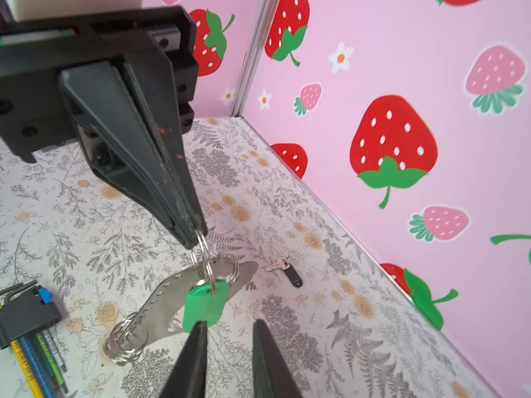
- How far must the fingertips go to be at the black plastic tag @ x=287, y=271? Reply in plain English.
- Measured from the fingertips, the black plastic tag @ x=287, y=271 is 39.4 cm away.
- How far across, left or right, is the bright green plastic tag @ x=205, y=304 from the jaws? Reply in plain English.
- To line the gripper up with the bright green plastic tag @ x=205, y=304, it needs to move 1.0 cm to the left.
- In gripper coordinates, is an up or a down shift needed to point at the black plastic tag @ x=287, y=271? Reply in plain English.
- In the gripper frame, the vertical direction toward the black plastic tag @ x=287, y=271 is down.
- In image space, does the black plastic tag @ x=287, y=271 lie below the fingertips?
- No.
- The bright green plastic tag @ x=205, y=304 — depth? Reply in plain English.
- The distance from the camera to the bright green plastic tag @ x=205, y=304 is 11.9 cm.
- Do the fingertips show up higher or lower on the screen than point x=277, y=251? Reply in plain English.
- In the image, the fingertips appear lower than point x=277, y=251.
